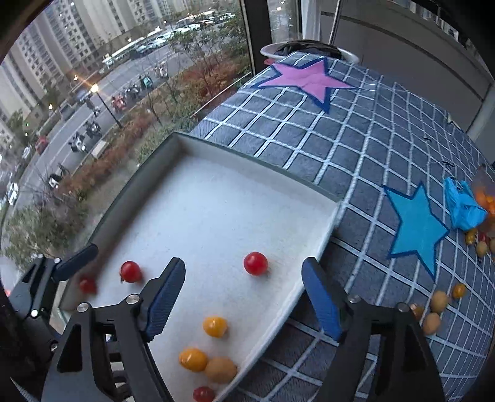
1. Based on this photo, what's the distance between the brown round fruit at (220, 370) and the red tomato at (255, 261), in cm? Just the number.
9.9
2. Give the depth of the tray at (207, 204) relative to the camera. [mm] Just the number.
200
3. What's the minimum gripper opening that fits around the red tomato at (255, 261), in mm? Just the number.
20
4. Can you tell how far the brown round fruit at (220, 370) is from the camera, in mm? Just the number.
112
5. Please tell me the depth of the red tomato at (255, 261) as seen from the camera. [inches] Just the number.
6.0
